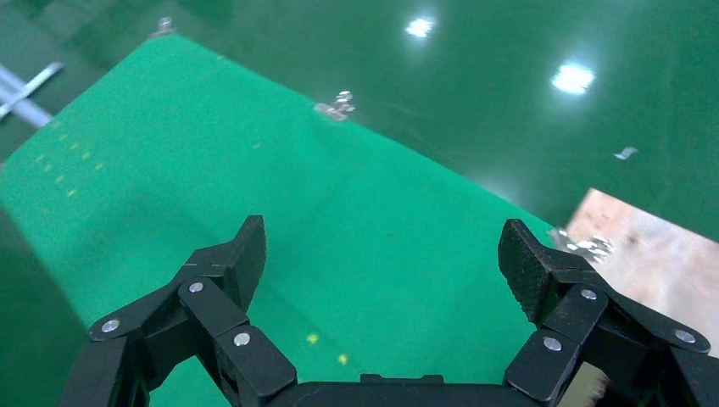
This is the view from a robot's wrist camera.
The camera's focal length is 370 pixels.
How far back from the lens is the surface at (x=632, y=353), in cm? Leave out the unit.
9.0

